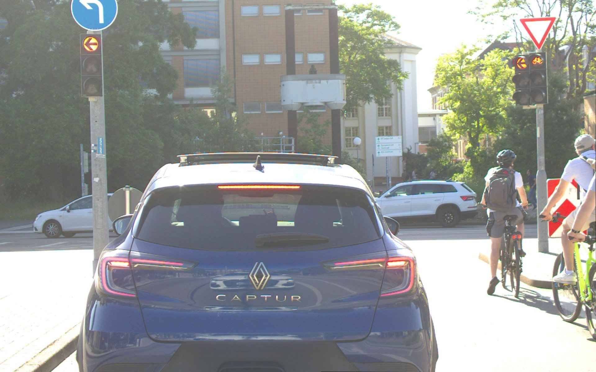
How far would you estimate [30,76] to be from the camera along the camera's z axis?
5070 cm

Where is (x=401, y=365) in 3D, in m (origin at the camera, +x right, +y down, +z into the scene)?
(0.48, 0.84, 4.89)

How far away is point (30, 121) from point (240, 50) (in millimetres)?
30771

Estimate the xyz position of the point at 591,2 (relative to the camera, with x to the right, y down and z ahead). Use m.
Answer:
(18.27, -11.07, 65.85)

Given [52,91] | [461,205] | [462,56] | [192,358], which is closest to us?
[192,358]

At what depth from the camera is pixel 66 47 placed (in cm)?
5575

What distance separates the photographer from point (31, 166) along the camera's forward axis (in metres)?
51.7

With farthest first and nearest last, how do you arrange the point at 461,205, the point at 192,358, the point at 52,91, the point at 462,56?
the point at 462,56, the point at 52,91, the point at 461,205, the point at 192,358

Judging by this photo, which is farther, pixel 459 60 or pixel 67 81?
pixel 459 60

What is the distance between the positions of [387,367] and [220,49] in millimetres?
75614

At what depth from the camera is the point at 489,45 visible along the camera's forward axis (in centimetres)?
6910

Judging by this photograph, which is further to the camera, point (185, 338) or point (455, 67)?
point (455, 67)

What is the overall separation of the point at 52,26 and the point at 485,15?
2997 centimetres

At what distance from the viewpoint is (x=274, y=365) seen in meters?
4.90

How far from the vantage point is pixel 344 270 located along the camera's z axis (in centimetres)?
502

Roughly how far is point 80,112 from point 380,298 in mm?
47826

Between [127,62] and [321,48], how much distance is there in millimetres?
28179

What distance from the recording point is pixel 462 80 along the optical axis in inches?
3096

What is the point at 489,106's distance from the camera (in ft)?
248

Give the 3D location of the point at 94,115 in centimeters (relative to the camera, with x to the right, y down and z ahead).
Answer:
(-989, -325, 5220)

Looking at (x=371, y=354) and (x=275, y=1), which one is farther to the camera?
(x=275, y=1)

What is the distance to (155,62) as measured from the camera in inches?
2154

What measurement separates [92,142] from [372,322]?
161 ft
